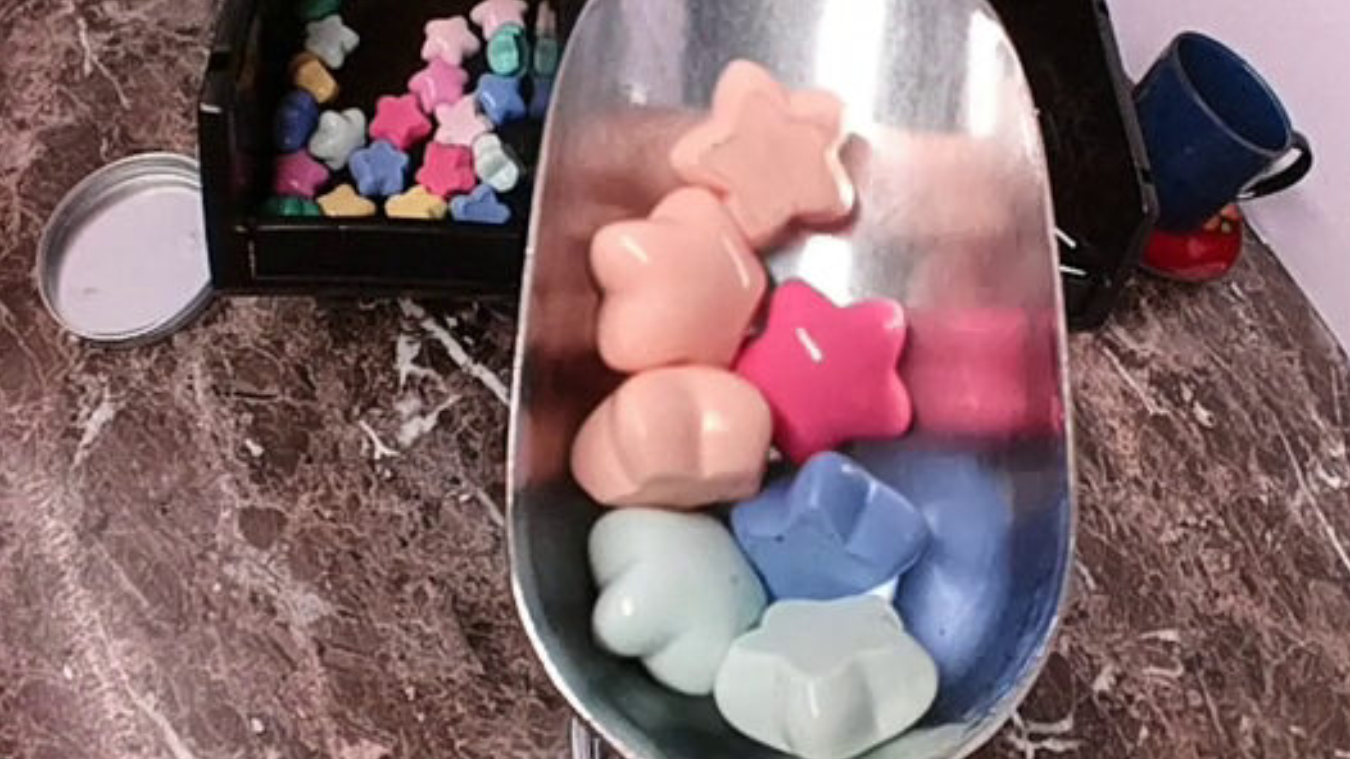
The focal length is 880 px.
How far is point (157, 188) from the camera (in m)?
0.29
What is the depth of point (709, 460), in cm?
8.7
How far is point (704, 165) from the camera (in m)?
0.10
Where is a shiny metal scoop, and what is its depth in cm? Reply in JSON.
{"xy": [866, 21], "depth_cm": 10.2}
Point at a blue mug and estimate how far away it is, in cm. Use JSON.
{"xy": [1217, 137], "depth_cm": 40.4}
